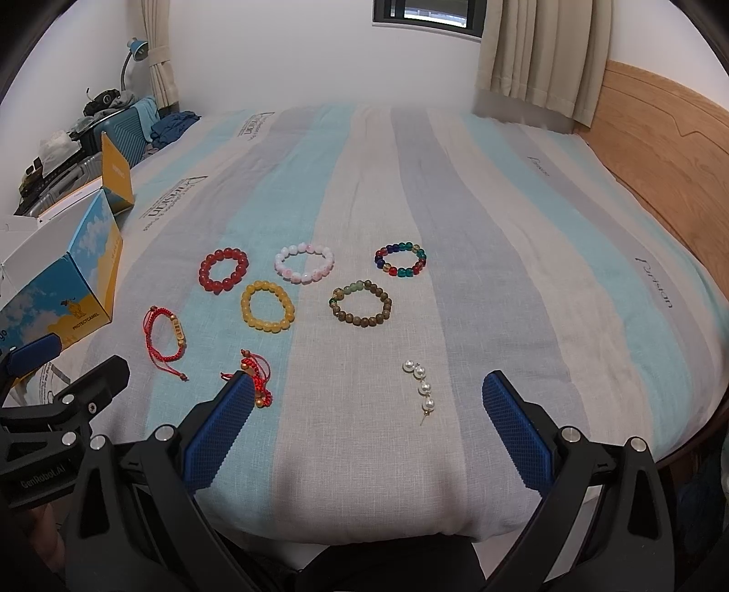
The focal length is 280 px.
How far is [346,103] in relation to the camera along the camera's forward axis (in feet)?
3.362

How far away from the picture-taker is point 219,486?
161 millimetres

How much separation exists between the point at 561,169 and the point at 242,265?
1007 millimetres

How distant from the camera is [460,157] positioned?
685 mm

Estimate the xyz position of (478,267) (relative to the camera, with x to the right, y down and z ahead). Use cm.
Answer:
(13.9, -3.9, 35.0)

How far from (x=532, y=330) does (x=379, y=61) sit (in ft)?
3.968

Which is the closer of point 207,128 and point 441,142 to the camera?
point 441,142

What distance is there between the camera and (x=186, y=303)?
284mm

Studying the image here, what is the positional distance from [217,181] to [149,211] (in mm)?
176

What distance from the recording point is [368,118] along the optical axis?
35.21 inches

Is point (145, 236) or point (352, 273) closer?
point (352, 273)

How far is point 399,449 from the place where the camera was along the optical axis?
0.646 feet

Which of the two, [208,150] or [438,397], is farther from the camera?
[208,150]

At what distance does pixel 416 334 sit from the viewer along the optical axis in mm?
273

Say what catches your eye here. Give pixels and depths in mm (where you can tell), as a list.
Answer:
- box (78, 296)
- pearl pin (422, 387): 233 mm
- red cord charm (258, 376)

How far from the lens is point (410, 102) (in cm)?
102.8

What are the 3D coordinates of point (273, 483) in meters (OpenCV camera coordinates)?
(-0.076, 0.143, 0.170)

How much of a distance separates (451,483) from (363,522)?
0.073 metres
